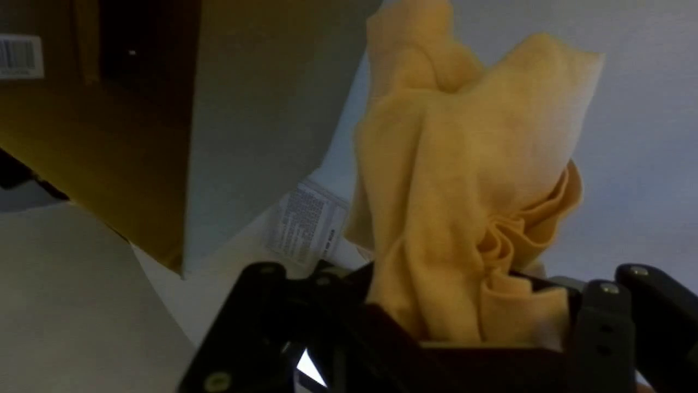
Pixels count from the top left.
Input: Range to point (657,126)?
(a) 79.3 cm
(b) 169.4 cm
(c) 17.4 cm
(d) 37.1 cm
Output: d
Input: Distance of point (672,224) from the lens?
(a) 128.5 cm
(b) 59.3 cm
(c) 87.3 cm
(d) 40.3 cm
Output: d
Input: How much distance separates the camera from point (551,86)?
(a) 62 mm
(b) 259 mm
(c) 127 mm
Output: c
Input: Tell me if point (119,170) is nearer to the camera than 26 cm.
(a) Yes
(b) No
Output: b
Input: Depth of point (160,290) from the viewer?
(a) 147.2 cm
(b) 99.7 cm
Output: b
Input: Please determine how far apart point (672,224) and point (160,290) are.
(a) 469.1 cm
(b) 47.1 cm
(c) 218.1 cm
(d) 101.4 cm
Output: d
